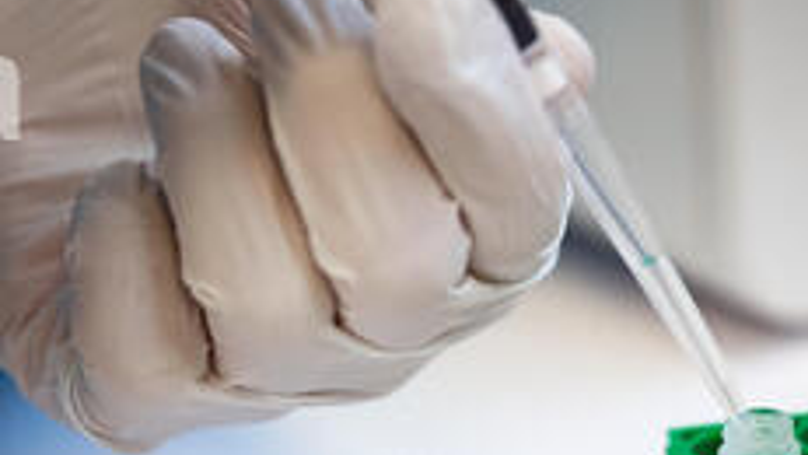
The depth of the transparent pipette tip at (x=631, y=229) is 42.3 cm.
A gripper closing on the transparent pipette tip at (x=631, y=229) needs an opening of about 0.6 cm.
